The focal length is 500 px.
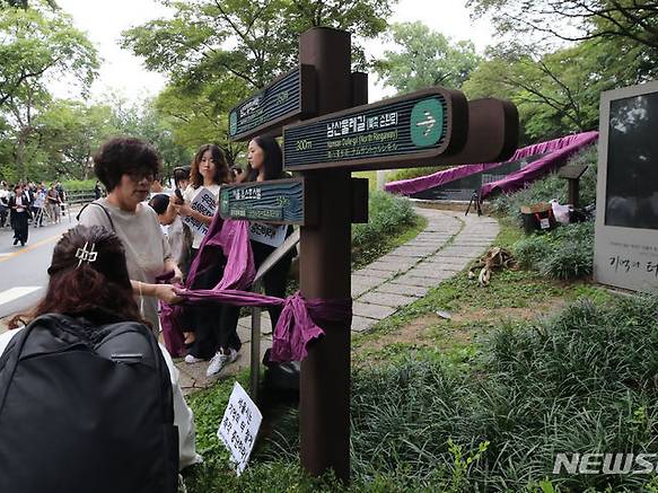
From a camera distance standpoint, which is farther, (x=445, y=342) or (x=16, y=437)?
(x=445, y=342)

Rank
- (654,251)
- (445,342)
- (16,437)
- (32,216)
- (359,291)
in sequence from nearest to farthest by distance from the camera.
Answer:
(16,437) → (445,342) → (654,251) → (359,291) → (32,216)

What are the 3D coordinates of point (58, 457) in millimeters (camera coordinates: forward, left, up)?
(1072, 575, -448)

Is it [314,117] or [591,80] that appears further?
[591,80]

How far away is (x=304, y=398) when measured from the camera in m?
2.10

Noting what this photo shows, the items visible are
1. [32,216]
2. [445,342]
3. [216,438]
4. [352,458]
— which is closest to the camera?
[352,458]

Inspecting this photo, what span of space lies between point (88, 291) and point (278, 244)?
1664 millimetres

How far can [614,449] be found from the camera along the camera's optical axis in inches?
86.2

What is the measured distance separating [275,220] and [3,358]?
1.17 m

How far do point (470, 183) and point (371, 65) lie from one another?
744 centimetres

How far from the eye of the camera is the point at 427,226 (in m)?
10.7

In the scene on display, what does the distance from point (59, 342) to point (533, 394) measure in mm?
2516

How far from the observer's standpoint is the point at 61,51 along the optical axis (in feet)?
76.2

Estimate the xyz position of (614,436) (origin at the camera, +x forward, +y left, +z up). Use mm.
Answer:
(2231, -1282, -851)

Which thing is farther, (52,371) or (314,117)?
(314,117)

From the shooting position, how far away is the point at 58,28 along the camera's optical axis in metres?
23.2

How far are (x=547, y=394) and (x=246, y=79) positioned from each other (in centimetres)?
1100

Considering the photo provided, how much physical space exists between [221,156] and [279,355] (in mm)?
2518

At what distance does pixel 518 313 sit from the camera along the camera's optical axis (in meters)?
4.98

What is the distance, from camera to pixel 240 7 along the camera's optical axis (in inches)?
443

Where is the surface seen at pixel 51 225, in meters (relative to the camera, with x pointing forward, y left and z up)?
(20.01, 10.99, 0.85)

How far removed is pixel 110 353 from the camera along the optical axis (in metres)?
1.22

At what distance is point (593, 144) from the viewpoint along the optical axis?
14404 mm
